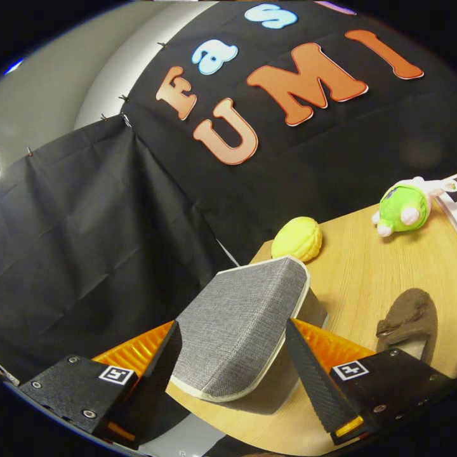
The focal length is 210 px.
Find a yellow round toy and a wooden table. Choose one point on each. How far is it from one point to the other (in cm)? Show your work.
Yellow round toy: pixel (296, 238), depth ≈ 54.5 cm
Wooden table: pixel (365, 273), depth ≈ 36.9 cm
Gap across the image ≈ 13.6 cm
Depth gap = 54.5 - 36.9 = 17.6 cm
Distance = √(gap across the image² + depth gap²) = √(13.6² + 17.6²) = 22.2 cm
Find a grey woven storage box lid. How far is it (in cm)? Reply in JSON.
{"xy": [235, 324], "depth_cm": 23.2}
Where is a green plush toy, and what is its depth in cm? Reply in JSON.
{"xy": [404, 208], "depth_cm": 30.1}
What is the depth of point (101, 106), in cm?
111.9
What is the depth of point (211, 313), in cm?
29.0
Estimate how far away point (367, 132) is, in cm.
48.6
